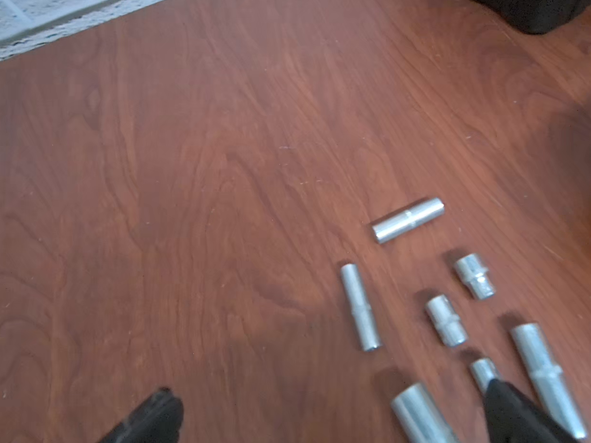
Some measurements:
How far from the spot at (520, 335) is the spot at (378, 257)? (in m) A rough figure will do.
0.09 meters
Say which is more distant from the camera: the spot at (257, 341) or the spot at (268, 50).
the spot at (268, 50)
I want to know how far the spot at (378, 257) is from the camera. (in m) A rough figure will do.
0.20 meters
